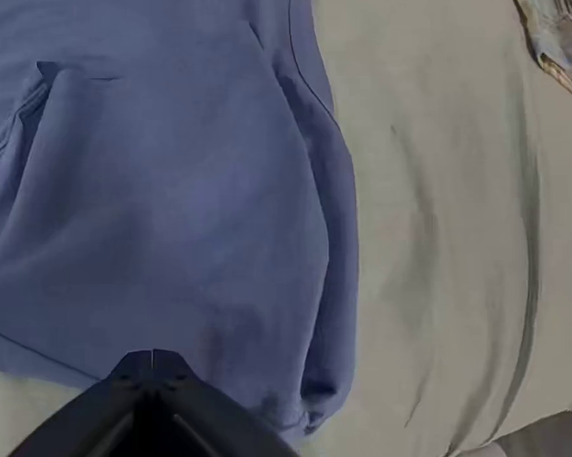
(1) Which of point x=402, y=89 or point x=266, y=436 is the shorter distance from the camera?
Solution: Point x=266, y=436
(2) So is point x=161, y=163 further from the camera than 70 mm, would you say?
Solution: Yes
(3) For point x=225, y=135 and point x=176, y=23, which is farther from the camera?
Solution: Point x=176, y=23
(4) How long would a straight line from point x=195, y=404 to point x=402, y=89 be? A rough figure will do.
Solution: ~219 mm
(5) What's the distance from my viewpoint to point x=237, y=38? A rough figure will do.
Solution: ~210 mm
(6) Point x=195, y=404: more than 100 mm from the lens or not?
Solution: No
